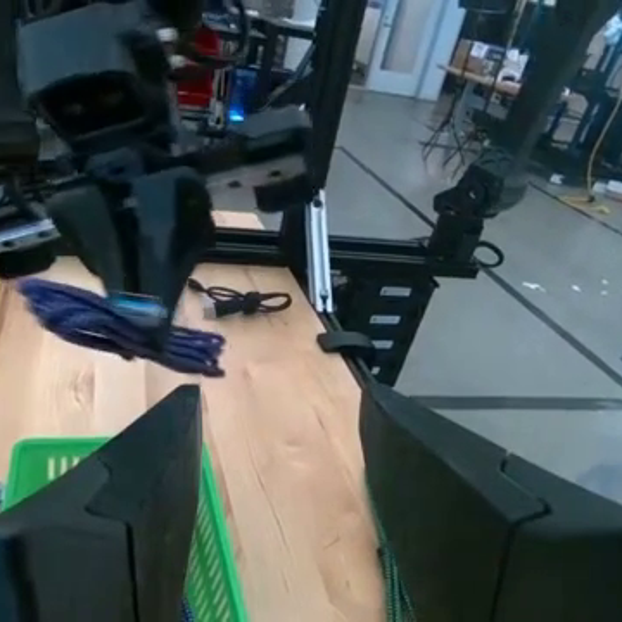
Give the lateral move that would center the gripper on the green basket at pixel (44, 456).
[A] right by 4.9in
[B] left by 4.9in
B
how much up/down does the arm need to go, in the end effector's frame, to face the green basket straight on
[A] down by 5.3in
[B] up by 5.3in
A
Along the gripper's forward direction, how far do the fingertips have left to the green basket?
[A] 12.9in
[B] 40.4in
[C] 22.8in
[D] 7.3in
D
